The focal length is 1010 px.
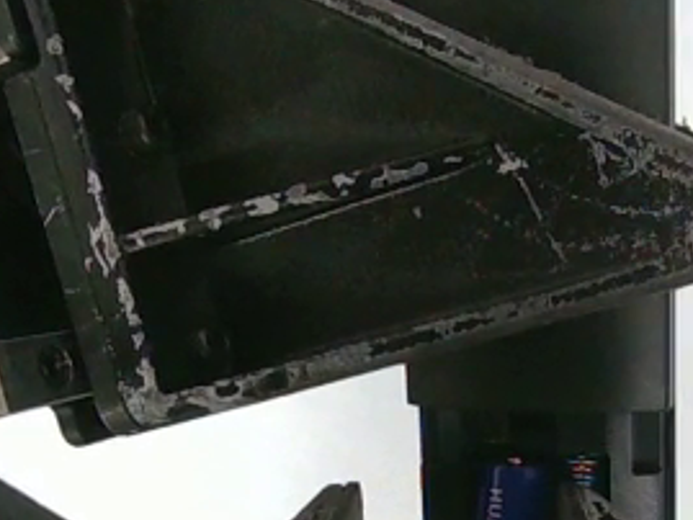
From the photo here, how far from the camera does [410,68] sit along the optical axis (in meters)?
0.136

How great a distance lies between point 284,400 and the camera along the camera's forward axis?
1.277 ft

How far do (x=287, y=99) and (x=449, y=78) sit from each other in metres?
0.022

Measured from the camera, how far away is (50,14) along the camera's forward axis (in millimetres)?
135

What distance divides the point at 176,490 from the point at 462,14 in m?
0.296

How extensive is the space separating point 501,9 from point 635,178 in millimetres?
31

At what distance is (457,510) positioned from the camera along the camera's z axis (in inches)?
5.90

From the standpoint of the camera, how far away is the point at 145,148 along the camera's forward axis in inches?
5.60

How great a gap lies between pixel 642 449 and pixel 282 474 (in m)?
0.254

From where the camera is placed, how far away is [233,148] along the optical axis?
0.145 m

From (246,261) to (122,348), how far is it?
21 mm

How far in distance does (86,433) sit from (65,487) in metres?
0.288

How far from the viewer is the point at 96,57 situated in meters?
0.140

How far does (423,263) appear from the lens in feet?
0.452

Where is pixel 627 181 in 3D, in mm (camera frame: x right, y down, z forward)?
(36, -10, 130)

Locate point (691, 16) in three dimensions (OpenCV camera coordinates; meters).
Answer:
(0.123, -0.087, 0.360)

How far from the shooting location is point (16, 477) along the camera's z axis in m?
0.426

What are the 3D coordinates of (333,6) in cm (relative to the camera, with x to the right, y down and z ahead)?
(-0.1, -3.2, 13.6)
